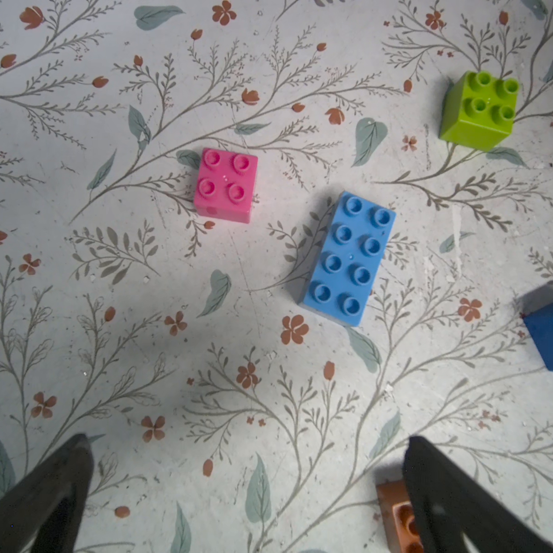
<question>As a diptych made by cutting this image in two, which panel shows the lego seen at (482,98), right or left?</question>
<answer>Right</answer>
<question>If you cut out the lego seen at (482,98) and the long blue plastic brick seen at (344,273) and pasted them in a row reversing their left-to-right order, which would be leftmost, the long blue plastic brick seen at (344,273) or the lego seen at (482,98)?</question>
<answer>The lego</answer>
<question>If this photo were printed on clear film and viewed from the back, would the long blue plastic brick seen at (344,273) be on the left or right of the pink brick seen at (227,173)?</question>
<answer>Left</answer>
